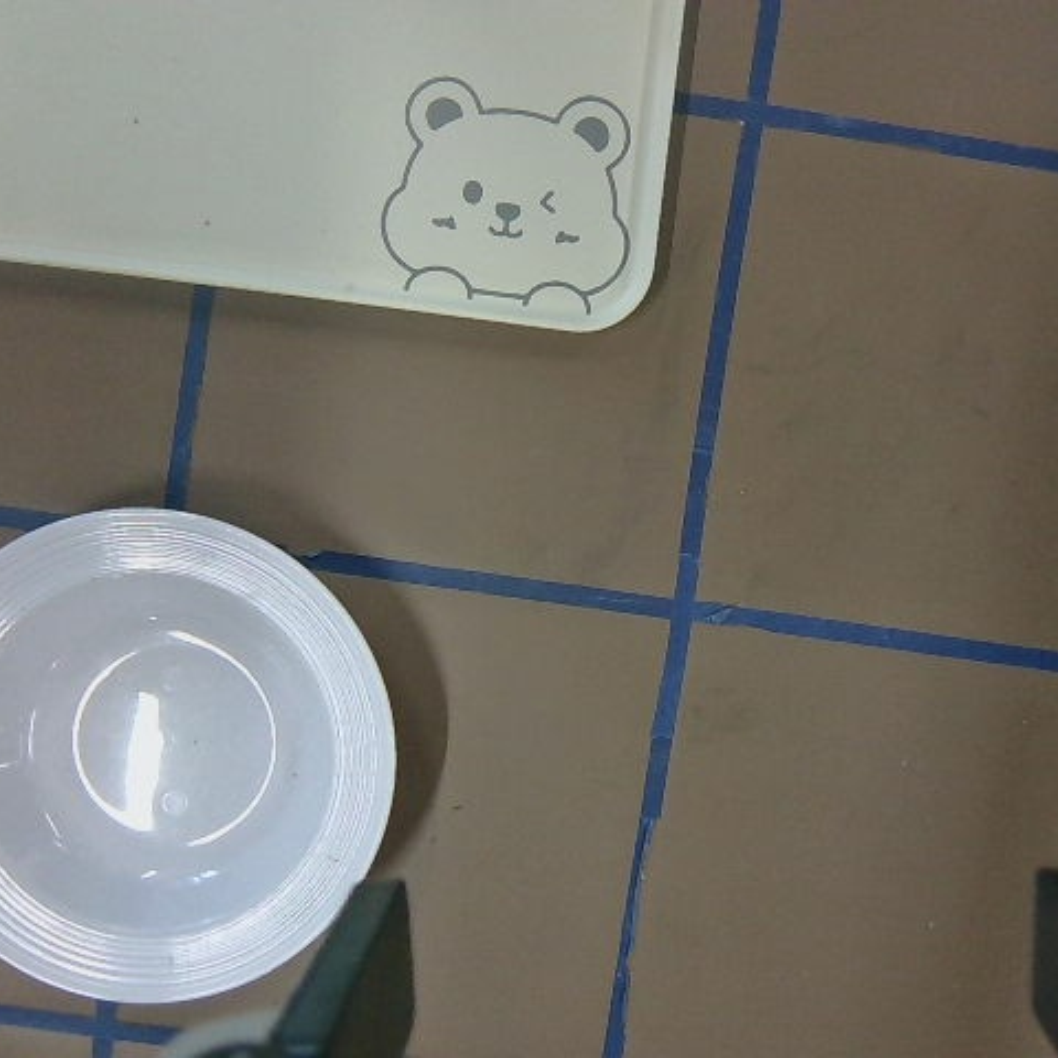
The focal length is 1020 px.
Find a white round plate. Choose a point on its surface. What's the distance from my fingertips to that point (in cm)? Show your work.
Where the fingertips would meet: at (717, 905), depth ≈ 16.0 cm
White round plate: at (162, 732), depth ≈ 48.2 cm
Ahead = object depth - fingertip depth = 48.2 - 16.0 = 32.2 cm
Right of the fingertips ≈ -24.1 cm
Down from the fingertips ≈ 4.0 cm
Distance = √(ahead² + right² + down²) = √(32.2² + (-24.1)² + 4.0²) = 40.4 cm
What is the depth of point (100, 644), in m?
0.473
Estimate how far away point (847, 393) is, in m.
0.493
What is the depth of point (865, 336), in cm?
49.2
